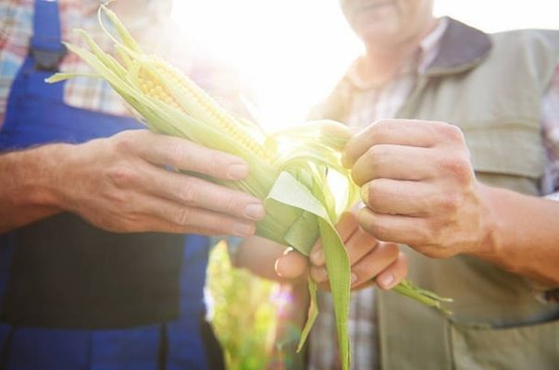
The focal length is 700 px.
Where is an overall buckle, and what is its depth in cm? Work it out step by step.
Position in the image: (48, 58)
Endpoints: (35, 60), (66, 54)
Apparent span = sqrt((66 - 35)**2 + (60 - 54)**2) = 32 px
Real span ~ 3.8 cm
Distance = focal length * real span / apparent span = 700 * 3.8 / 32 = 83.1 cm
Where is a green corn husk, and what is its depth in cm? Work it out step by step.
Position in the image: (264, 153)
Endpoints: (78, 30), (447, 311)
Apparent span = sqrt((447 - 78)**2 + (311 - 30)**2) = 464 px
Real span ~ 45.4 cm
Distance = focal length * real span / apparent span = 700 * 45.4 / 464 = 68.5 cm
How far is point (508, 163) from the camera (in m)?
0.879
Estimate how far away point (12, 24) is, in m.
0.861
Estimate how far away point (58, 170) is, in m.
0.745
